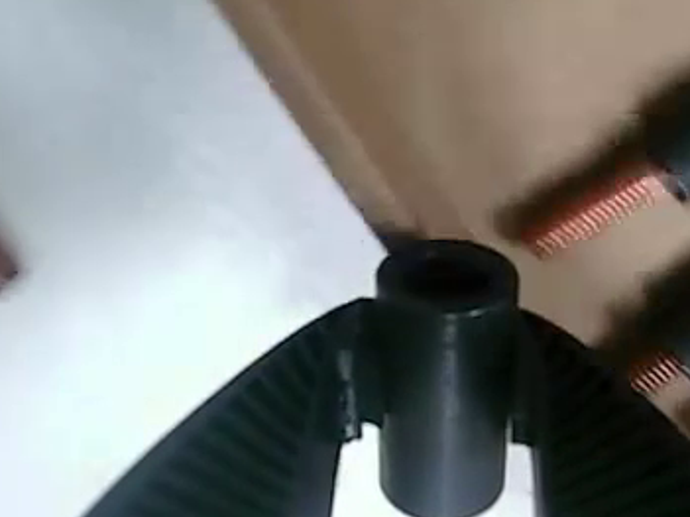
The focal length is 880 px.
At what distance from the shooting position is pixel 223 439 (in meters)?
0.106

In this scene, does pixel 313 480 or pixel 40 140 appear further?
pixel 40 140

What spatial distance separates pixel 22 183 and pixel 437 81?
0.280 feet

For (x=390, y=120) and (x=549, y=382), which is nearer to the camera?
(x=549, y=382)

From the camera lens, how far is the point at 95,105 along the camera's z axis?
0.183 metres

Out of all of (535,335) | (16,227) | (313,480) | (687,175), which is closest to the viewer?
(313,480)

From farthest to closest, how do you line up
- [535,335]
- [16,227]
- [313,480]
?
[16,227]
[535,335]
[313,480]

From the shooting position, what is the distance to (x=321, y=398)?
115mm

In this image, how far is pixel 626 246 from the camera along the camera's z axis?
0.188 metres

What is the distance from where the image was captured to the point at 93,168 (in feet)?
0.616

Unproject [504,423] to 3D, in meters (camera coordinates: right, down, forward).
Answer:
(0.024, 0.025, 0.131)

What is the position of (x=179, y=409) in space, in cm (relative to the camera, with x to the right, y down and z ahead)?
(-3.6, 3.3, 20.6)

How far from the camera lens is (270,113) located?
183 millimetres

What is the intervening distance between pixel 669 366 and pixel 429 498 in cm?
8.0

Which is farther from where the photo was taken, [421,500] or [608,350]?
[608,350]

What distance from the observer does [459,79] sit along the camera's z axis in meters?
0.177

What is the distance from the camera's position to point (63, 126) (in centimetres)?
18.5

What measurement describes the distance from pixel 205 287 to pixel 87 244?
25 mm

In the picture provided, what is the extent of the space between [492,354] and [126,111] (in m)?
0.097

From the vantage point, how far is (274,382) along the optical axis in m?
0.117

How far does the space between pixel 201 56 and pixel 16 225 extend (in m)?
0.051

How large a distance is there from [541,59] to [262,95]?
57 millimetres

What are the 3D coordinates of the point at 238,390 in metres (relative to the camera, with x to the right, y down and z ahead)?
(-0.013, 0.016, 0.115)
